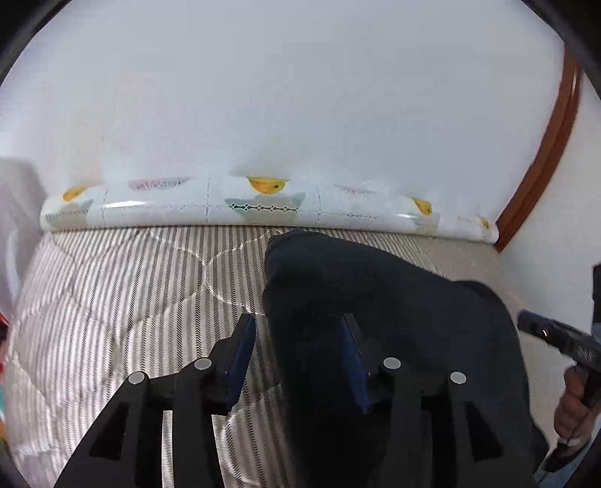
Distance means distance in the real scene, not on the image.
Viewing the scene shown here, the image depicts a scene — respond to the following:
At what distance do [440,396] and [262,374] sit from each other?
0.428ft

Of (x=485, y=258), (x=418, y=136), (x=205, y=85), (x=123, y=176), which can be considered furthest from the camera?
(x=485, y=258)

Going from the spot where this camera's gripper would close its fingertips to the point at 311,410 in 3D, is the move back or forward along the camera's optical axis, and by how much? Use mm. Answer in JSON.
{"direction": "back", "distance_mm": 25}

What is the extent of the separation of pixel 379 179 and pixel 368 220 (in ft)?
0.23

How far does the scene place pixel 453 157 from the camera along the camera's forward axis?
0.29 m

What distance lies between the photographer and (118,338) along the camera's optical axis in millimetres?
136

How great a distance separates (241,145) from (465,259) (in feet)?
1.31

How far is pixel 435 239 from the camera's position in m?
0.35

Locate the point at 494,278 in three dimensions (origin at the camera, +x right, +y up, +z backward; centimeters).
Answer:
(38.9, -4.1, -32.7)

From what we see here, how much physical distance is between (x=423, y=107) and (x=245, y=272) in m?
0.31

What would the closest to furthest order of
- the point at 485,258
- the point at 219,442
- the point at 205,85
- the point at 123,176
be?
1. the point at 219,442
2. the point at 205,85
3. the point at 123,176
4. the point at 485,258

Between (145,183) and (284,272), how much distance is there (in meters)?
0.19

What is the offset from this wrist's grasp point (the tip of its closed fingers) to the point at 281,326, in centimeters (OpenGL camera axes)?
(-1.0, -0.8, -0.8)

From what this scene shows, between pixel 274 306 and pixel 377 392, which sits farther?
pixel 274 306

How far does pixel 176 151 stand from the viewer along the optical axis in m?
0.21

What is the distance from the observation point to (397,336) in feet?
0.46

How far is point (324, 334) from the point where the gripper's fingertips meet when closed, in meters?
0.02

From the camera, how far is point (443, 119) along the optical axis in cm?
23.9

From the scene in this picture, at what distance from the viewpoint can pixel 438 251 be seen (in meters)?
0.32

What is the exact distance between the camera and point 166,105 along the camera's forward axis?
16.6cm

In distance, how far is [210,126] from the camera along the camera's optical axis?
199 mm

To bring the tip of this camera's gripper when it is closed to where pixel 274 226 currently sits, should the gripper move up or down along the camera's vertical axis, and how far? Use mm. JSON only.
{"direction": "up", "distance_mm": 72}

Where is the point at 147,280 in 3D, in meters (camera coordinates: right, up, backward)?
(-0.139, -0.021, -0.179)

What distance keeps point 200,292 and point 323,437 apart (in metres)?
0.15

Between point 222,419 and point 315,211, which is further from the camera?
point 315,211

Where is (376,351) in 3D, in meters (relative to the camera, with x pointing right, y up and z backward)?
(0.032, -0.038, -0.083)

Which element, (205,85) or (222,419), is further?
(205,85)
